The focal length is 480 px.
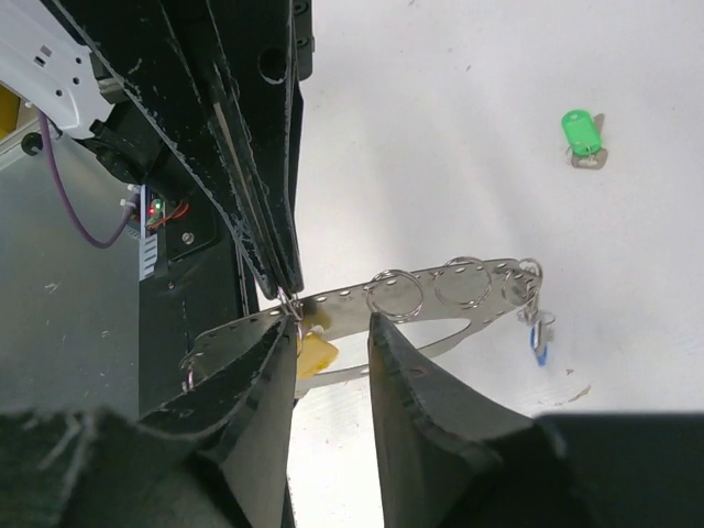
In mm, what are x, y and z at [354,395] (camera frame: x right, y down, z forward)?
(2, 108, 390)

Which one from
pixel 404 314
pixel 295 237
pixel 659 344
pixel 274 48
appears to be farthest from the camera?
pixel 659 344

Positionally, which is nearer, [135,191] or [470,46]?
[470,46]

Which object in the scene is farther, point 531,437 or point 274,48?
point 274,48

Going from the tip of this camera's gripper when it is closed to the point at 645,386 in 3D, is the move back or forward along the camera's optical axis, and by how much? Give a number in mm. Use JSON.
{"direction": "forward", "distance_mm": 166}

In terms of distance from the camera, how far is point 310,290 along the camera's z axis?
44.7 centimetres

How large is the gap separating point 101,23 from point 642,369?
1.156 ft

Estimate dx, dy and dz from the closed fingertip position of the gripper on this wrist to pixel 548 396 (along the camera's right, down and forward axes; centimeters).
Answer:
(14.4, 7.4, 18.6)

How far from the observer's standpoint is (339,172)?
1.604 ft

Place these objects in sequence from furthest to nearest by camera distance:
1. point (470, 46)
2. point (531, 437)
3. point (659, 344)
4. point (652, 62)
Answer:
point (470, 46) → point (652, 62) → point (659, 344) → point (531, 437)

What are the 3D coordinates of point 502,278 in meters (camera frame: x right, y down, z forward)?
(0.062, 0.006, 0.200)

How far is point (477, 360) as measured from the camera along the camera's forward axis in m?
0.36

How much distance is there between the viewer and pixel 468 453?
4.3cm

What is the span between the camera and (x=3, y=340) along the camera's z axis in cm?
61.0

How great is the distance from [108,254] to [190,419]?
1.946 ft

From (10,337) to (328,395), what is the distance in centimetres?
47.9

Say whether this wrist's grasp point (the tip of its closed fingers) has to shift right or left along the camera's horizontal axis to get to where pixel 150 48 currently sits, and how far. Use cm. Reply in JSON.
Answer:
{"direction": "left", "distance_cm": 4.2}

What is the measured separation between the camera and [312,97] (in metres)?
0.55

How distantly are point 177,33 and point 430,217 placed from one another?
0.33 metres

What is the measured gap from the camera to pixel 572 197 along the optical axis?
38.3cm

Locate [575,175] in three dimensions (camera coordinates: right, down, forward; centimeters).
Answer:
(18.1, -7.2, 38.9)

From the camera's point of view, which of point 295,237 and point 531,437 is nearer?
point 531,437

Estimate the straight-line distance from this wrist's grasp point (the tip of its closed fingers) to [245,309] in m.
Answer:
0.34

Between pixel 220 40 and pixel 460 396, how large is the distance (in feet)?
0.33

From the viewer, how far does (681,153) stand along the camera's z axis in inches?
14.32

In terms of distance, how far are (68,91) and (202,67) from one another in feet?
1.31

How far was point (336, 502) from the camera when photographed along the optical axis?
363mm
